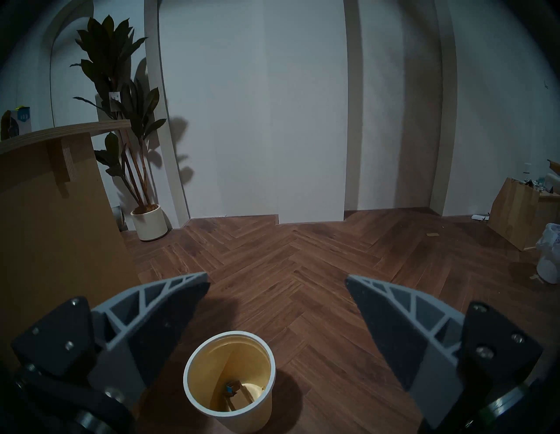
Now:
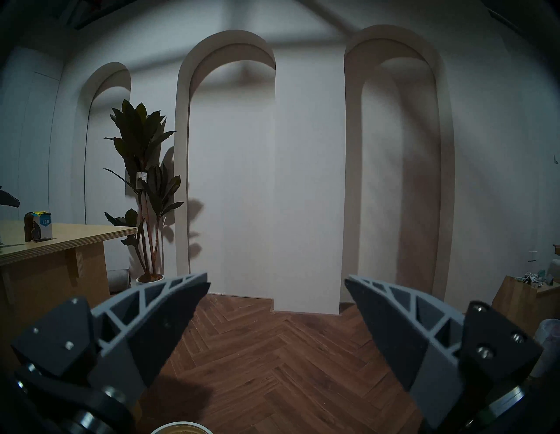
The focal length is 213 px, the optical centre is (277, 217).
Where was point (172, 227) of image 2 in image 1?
[157, 150]
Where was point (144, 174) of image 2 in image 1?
[118, 94]
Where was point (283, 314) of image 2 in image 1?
[290, 225]
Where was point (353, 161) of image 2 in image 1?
[352, 57]
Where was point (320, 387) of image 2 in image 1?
[341, 282]
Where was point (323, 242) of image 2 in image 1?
[326, 148]
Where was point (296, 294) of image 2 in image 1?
[301, 205]
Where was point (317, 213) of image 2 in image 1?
[318, 115]
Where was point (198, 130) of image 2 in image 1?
[170, 37]
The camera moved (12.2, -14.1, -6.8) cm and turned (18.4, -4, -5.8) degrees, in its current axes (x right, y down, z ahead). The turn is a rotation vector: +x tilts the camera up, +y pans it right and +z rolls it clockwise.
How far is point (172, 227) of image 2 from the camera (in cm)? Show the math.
In image 1: (157, 150)
Lens distortion: too large to triangulate
Estimated depth ~ 166.2 cm
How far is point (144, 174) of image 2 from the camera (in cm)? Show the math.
In image 1: (118, 94)
Lens distortion: too large to triangulate
Estimated depth ~ 149.6 cm
